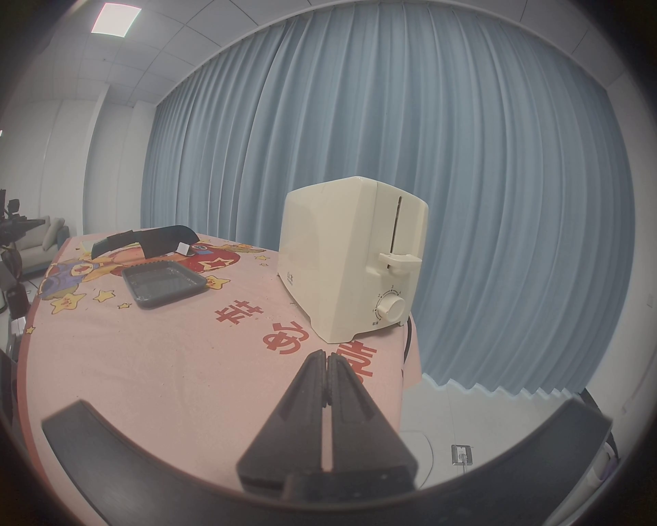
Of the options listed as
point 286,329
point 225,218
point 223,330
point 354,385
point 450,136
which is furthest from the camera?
point 225,218

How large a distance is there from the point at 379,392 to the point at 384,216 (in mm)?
147

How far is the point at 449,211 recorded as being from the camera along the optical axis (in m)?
0.739

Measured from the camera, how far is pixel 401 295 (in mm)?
189

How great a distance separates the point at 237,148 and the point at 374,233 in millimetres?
1464

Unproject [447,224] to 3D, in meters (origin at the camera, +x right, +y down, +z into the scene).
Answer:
(0.577, -0.188, 0.758)

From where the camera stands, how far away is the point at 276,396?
3.84 inches

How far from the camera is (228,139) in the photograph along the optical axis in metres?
1.170

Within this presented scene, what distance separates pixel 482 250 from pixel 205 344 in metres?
1.039

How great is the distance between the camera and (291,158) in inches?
39.59

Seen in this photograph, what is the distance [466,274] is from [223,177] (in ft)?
5.736

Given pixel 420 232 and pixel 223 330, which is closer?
pixel 223 330

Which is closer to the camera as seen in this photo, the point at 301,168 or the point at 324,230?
the point at 324,230

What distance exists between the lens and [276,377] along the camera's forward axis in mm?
113

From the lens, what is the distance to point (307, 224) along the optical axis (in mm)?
199

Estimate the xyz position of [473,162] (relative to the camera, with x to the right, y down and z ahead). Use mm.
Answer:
(696, -483, 633)

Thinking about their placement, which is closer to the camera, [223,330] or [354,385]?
[354,385]

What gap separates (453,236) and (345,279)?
2.800 feet

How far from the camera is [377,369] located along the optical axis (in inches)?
5.32

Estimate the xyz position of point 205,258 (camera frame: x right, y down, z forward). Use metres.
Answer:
(-0.284, -0.012, 0.363)

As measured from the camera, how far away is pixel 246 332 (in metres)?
0.157

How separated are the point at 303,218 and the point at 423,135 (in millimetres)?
931

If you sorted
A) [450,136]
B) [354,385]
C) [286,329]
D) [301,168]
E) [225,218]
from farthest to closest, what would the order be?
1. [225,218]
2. [301,168]
3. [450,136]
4. [286,329]
5. [354,385]
